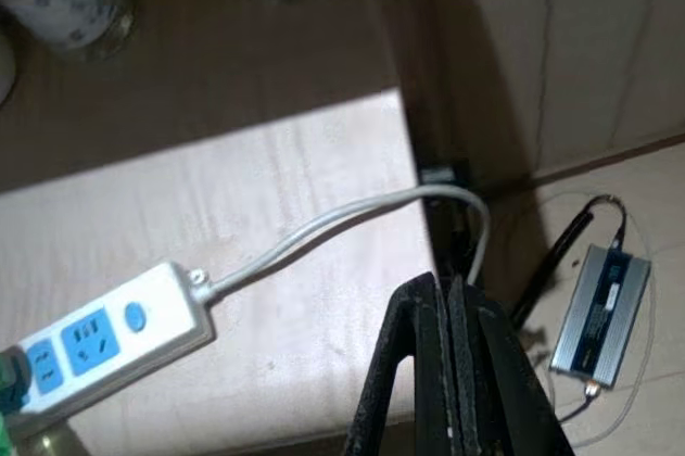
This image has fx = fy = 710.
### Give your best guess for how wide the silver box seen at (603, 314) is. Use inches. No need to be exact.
4 in

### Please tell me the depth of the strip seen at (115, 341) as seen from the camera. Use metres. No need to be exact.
0.45 m

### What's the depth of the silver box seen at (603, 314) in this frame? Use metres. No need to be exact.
1.10 m

